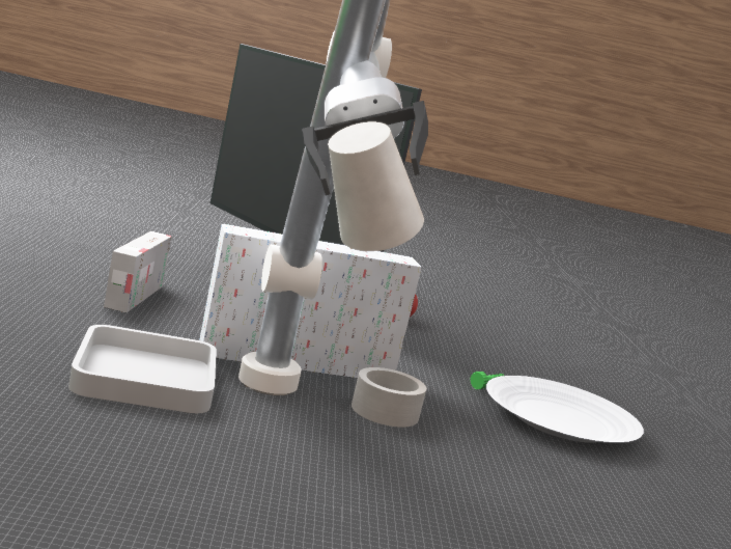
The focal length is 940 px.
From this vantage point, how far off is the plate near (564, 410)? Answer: 1.50 metres.
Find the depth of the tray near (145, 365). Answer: 1.28 metres.
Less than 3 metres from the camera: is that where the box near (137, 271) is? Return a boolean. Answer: True
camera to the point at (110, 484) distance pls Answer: 0.95 metres.
